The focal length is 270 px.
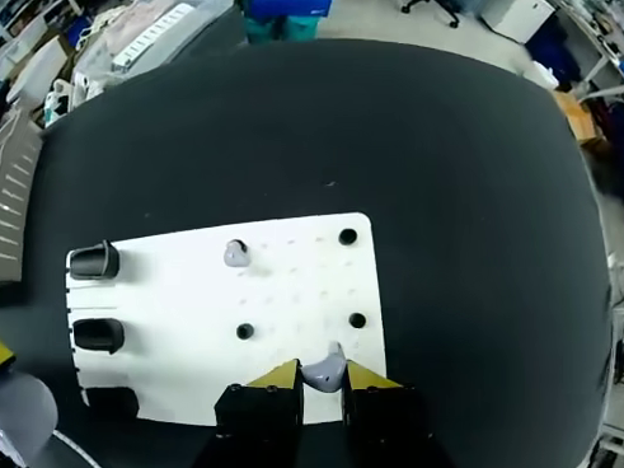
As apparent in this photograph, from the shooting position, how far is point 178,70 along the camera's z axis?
0.251 meters

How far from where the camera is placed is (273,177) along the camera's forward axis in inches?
8.56

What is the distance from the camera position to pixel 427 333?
0.190 metres

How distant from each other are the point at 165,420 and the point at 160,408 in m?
0.011

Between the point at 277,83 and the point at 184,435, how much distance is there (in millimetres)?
345

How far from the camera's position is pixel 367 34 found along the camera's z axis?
1283mm

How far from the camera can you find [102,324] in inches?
5.83

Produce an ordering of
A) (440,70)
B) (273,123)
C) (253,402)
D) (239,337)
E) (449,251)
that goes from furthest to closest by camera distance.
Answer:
1. (440,70)
2. (273,123)
3. (449,251)
4. (239,337)
5. (253,402)

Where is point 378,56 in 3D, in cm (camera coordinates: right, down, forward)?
(7.3, -20.9, 25.7)

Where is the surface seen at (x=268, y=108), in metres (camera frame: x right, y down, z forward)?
(-0.042, -0.120, 0.234)

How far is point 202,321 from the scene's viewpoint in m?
0.183

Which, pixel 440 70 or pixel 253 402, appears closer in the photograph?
pixel 253 402

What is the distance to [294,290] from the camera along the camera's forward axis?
0.620 ft

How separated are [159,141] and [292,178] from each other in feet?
0.478

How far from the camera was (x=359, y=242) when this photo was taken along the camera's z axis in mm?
198

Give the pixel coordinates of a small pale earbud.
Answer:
(324, 371)

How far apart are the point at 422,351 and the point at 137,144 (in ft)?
1.094

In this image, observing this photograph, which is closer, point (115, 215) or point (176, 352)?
point (176, 352)
